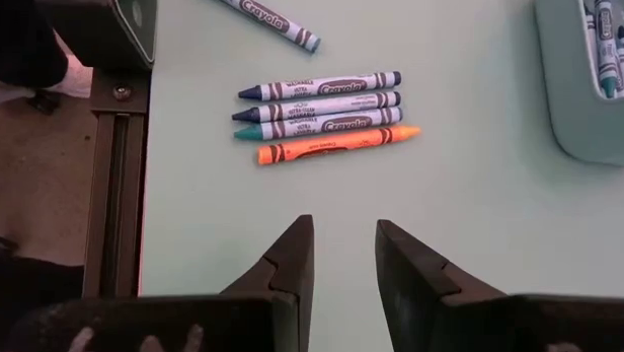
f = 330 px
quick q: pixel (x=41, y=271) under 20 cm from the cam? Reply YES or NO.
NO
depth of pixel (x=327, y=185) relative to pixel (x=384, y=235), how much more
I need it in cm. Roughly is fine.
8
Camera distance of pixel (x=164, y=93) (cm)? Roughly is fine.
16
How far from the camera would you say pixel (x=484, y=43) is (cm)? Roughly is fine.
22
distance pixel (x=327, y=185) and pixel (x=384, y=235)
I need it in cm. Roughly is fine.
8
